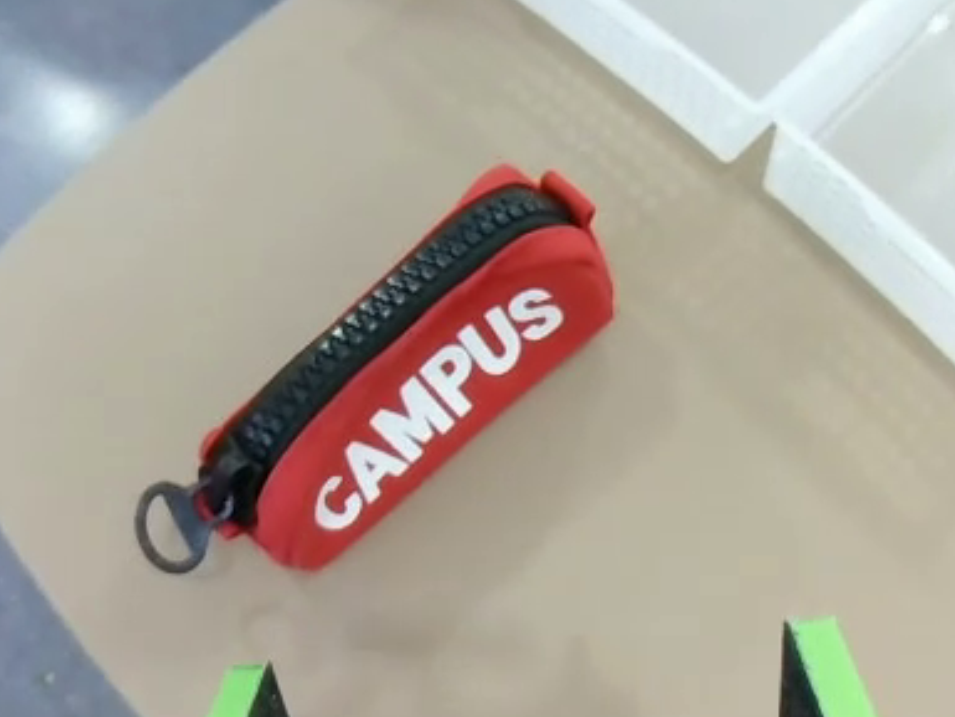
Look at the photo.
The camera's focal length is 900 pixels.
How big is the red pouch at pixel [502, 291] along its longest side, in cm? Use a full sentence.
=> The estimate for the length of the red pouch at pixel [502, 291] is 21.0 centimetres.
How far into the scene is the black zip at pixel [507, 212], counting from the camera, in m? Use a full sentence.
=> The estimated depth of the black zip at pixel [507, 212] from the camera is 0.371 metres.
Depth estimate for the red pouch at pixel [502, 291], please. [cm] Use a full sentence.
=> In camera coordinates, the red pouch at pixel [502, 291] has a depth of 38.5 centimetres.
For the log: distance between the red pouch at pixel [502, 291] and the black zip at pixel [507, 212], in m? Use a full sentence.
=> From the red pouch at pixel [502, 291] to the black zip at pixel [507, 212] it is 0.035 metres.
